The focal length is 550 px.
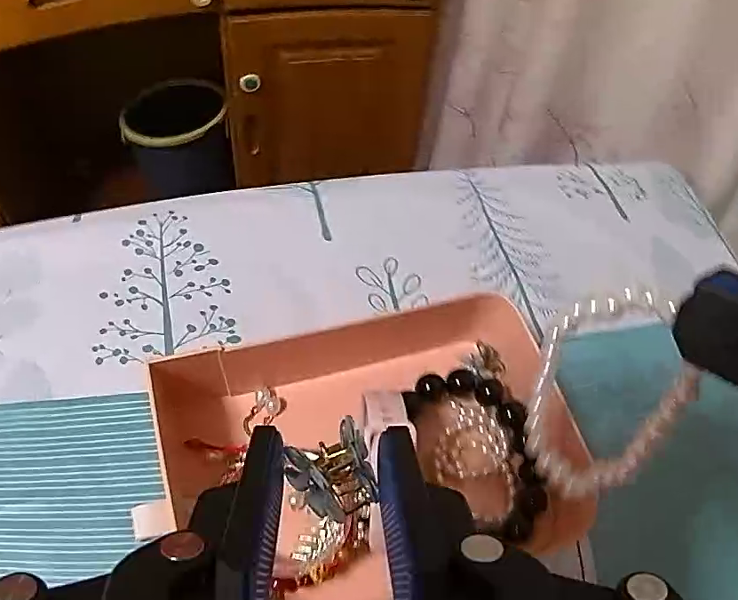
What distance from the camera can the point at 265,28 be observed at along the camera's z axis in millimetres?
756

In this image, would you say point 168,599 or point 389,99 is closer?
point 168,599

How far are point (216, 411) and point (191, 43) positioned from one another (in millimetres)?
1096

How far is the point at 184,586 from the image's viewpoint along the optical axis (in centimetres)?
7.0

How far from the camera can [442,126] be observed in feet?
2.85

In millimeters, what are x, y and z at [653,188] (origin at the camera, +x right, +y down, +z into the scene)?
(236, -91, 403)

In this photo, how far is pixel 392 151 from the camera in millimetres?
1017

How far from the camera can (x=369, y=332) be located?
25.7 centimetres

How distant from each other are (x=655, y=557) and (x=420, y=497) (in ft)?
0.74

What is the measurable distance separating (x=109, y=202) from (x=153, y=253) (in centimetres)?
106.4

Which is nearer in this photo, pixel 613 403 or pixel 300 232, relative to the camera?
pixel 613 403

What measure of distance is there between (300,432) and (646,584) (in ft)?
0.69

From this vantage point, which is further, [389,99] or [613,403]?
[389,99]

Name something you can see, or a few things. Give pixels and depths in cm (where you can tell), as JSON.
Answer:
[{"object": "pink tray", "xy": [325, 345], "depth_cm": 25.3}, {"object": "black bead bracelet", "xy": [465, 384]}]

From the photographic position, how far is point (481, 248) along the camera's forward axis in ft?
1.12

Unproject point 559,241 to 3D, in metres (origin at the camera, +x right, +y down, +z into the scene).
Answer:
(0.129, -0.040, 0.355)

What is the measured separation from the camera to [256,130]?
0.91m

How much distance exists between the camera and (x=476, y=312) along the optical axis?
0.27 meters
